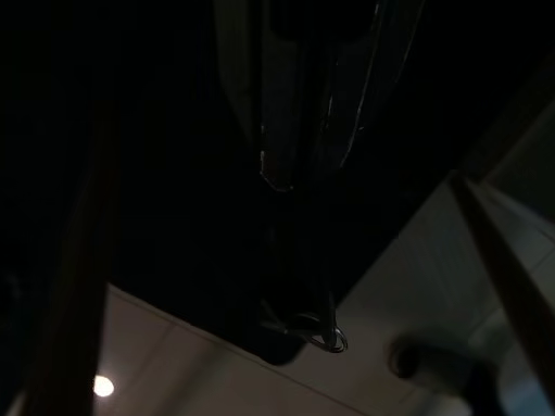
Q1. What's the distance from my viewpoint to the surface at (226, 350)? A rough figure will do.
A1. About 0.91 meters.

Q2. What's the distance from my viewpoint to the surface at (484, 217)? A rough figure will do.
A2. About 0.75 meters.

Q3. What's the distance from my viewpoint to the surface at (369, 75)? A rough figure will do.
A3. About 0.07 meters.

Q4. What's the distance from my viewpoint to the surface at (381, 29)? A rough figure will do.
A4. About 0.07 meters.

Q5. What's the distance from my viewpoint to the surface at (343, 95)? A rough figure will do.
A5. About 0.07 meters.

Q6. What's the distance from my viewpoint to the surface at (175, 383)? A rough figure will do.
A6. About 0.94 meters.

